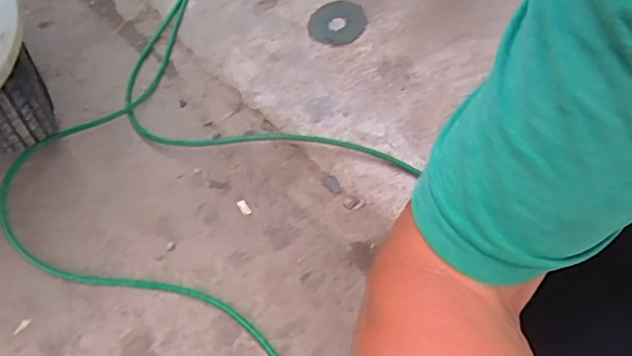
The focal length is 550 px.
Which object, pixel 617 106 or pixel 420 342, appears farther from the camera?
pixel 420 342

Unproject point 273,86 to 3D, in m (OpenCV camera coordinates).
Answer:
(-0.069, -0.150, 0.896)

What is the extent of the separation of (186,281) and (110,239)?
130 mm

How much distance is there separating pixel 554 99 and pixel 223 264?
1.909 feet

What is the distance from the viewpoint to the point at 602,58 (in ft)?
0.672

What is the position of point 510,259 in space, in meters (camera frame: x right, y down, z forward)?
(0.086, 0.036, 0.241)

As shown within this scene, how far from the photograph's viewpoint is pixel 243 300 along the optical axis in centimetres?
70.1

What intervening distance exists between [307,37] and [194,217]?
0.359 metres

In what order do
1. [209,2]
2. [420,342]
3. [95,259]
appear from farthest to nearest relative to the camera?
[209,2], [95,259], [420,342]

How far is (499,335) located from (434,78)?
2.093 feet

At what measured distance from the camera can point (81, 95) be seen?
0.933 m

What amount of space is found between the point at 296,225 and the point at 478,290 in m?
0.533

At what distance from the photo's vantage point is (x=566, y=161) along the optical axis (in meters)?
0.216

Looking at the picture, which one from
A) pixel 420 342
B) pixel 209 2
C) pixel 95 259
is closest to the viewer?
pixel 420 342

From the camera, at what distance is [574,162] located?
21.5 centimetres

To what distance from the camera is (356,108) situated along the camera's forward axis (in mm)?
830

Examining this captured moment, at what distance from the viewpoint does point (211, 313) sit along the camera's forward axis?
69.3cm

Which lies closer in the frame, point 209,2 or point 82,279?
point 82,279

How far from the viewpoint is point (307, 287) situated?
0.716 metres

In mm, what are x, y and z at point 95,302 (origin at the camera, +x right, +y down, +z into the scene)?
(-282, 159, 705)

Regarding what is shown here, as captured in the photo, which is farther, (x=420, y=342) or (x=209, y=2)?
(x=209, y=2)

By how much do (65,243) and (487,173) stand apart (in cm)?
66.8

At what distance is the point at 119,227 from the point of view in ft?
2.526
